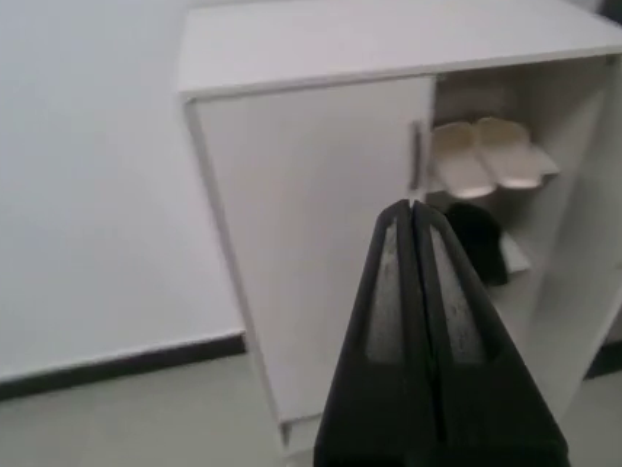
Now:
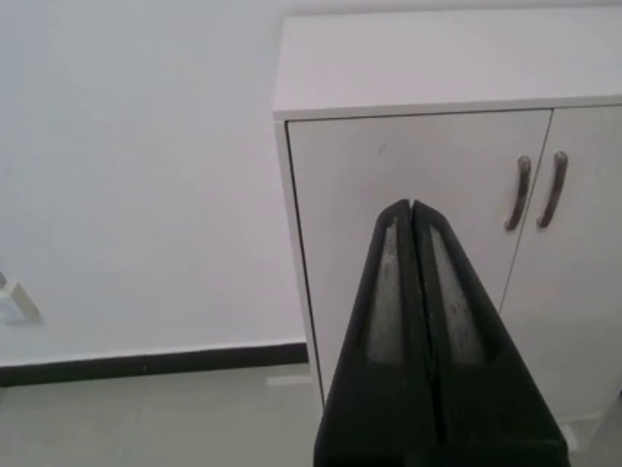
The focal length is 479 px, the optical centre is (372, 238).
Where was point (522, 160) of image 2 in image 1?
[414, 125]
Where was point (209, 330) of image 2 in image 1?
[149, 330]
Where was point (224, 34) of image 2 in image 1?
[129, 28]
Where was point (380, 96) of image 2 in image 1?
[277, 72]
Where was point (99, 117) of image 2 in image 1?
[7, 119]
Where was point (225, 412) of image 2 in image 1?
[174, 409]
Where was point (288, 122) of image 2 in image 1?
[195, 102]
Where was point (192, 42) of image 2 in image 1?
[97, 38]
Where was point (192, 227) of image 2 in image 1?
[119, 225]
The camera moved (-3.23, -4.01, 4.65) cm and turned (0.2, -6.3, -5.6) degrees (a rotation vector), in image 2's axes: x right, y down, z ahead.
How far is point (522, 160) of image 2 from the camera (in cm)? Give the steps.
Same point in image 1: (414, 125)
Lens distortion: small
With the camera's turn undone = (414, 125) rotated by (-0.2, 6.3, 5.6) degrees = (479, 132)
Disparity in x = 479 - 522 = -43 px
Pixels from centre = 479 - 372 = 107 px
Depth = (focal length · move right - pixels from centre · move ahead) / disparity = (479 · (-3.23) - 107 · 4.65) / (-43) = (-1547.17 - 497.55) / (-43) = -2044.72 / (-43) = 47.6 cm
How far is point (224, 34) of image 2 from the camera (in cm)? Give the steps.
Same point in image 1: (129, 28)
Lens distortion: small
With the camera's turn undone = (129, 28) rotated by (-0.2, 6.3, 5.6) degrees = (212, 20)
Disparity in y = 20 - 34 = -14 px
Pixels from centre = 20 - 238 = -218 px
Depth = (focal length · move down - pixels from centre · move ahead) / disparity = (479 · (-4.01) - (-218) · 4.65) / (-14) = (-1920.79 - (-1013.7)) / (-14) = -907.09 / (-14) = 64.8 cm
